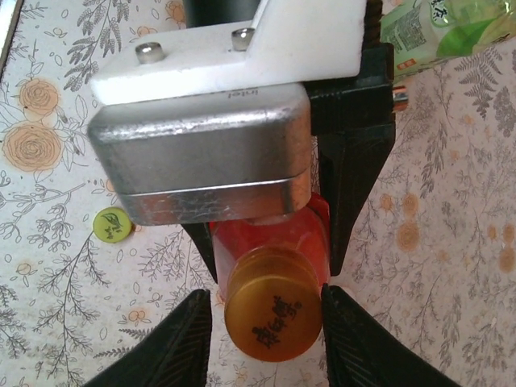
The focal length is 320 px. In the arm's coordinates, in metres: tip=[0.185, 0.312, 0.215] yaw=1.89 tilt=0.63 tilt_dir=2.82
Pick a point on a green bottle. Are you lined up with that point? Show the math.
Green bottle: at (427, 28)
Where the gripper would land if lowered vertically: (265, 301)
Gap right in the picture ≈ 0.162 m
Gap up in the picture ≈ 0.155 m
Picture right, in the arm's axes = (cos(yaw), sin(yaw)) = (cos(1.89), sin(1.89)) = (-0.314, 0.949)
Picture up, in the arm's axes = (-sin(yaw), cos(yaw)) = (-0.949, -0.314)
Move = gap right × picture right + gap up × picture up = 0.162 × (-0.314, 0.949) + 0.155 × (-0.949, -0.314) = (-0.198, 0.105) m
New position = tip + move = (0.185, 0.312) + (-0.198, 0.105) = (-0.013, 0.417) m
Distance to move = √((-0.198)² + 0.105²) = 0.224 m
Lined up (within 0.02 m)? 0.224 ≥ 0.02, so no
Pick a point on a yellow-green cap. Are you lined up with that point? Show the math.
Yellow-green cap: at (112, 224)
Where the gripper would land if lowered vertically: (265, 301)
Gap right in the picture ≈ -0.052 m
Gap up in the picture ≈ 0.016 m
Picture right, in the arm's axes = (cos(yaw), sin(yaw)) = (cos(1.89), sin(1.89)) = (-0.314, 0.949)
Picture up, in the arm's axes = (-sin(yaw), cos(yaw)) = (-0.949, -0.314)
Move = gap right × picture right + gap up × picture up = -0.052 × (-0.314, 0.949) + 0.016 × (-0.949, -0.314) = (0.001, -0.054) m
New position = tip + move = (0.185, 0.312) + (0.001, -0.054) = (0.186, 0.258) m
Distance to move = √(0.001² + (-0.054)²) = 0.054 m
Lined up (within 0.02 m)? 0.054 ≥ 0.02, so no
